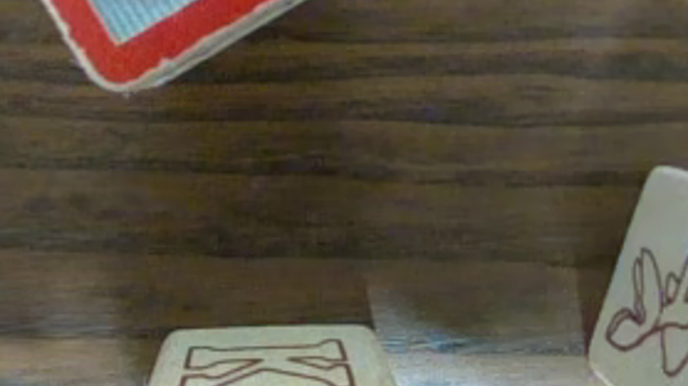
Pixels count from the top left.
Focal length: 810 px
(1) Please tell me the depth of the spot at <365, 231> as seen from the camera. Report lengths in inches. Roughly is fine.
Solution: 4in
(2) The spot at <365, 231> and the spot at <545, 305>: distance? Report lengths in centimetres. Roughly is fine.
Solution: 3cm
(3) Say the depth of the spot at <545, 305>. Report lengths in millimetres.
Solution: 115mm
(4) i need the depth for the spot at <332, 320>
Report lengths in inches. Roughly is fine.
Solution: 4in
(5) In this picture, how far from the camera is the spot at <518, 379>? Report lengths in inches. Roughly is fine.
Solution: 5in
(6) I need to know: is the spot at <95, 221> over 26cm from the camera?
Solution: Nope
